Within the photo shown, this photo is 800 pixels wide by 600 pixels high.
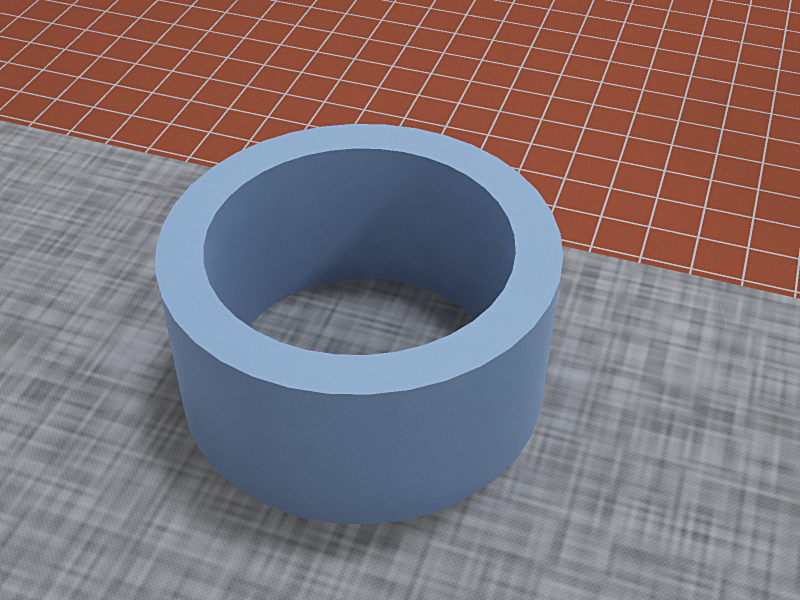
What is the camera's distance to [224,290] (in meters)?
0.287

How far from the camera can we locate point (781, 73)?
1517 mm

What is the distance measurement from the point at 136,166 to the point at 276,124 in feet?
3.541

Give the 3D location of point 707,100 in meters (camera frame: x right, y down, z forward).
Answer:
(0.419, -0.272, 1.468)

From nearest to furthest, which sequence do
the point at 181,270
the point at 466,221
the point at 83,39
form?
the point at 181,270
the point at 466,221
the point at 83,39

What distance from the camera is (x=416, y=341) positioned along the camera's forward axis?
305 millimetres

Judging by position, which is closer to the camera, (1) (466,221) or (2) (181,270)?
(2) (181,270)

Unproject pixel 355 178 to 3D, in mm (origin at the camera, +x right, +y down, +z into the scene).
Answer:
(-12, -34, 297)

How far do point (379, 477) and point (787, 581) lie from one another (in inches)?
3.86

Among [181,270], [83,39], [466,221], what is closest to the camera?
[181,270]

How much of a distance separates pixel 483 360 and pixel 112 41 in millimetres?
1459

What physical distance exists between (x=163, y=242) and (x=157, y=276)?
1.2cm

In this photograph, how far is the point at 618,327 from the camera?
1.016ft

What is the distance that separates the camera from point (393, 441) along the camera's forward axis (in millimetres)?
240

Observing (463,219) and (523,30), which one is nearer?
(463,219)

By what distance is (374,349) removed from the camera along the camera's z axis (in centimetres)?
30.3

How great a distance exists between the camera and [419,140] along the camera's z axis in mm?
293

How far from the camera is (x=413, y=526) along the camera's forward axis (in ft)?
0.856

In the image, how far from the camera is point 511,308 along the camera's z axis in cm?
24.7

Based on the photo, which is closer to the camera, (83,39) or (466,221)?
(466,221)

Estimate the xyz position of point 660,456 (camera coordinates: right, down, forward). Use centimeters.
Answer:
(6.7, 4.0, 27.6)

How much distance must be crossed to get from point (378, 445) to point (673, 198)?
113.8 centimetres

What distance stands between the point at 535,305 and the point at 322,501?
6.9 cm
